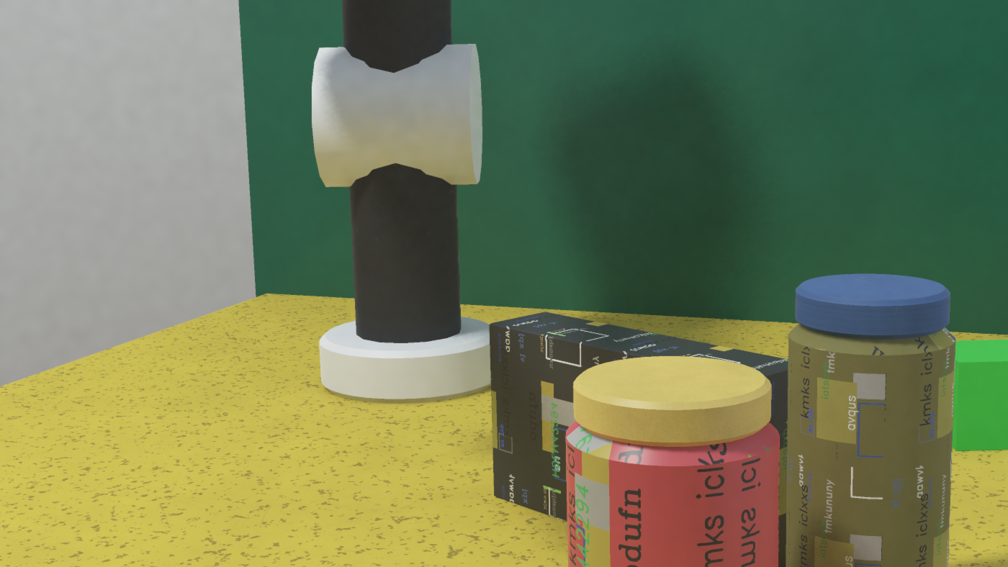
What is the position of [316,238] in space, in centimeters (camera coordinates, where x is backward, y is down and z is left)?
(-127.7, -4.1, 16.9)

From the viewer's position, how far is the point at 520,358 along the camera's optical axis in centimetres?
70.1

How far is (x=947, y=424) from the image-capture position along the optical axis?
0.539 meters

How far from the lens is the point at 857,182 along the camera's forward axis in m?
1.087

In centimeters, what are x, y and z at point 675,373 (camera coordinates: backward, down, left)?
(-49.7, 3.2, -6.0)

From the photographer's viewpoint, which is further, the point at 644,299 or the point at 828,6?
the point at 644,299

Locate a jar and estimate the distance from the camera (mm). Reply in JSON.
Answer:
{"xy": [870, 423], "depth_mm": 527}

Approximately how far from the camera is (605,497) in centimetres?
47.1

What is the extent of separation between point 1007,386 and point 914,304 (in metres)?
0.293

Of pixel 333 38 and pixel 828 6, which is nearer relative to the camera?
pixel 828 6

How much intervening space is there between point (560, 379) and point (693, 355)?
2.93 inches

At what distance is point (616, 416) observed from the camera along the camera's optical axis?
46.6 centimetres

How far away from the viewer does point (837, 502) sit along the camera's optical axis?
537 millimetres

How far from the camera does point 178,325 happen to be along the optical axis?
3.859ft

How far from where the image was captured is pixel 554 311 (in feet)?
3.920

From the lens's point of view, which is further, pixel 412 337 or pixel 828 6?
pixel 828 6

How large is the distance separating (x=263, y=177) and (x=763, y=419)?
2.885 feet

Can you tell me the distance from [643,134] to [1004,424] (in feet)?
1.453
